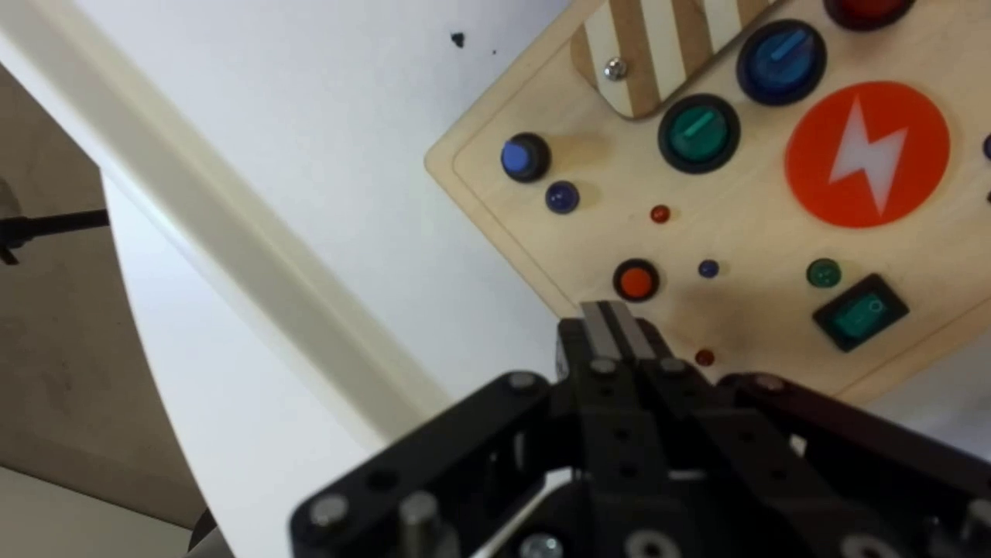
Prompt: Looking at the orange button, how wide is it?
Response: 1.4 cm

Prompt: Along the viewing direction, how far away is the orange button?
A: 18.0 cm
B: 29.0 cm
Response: A

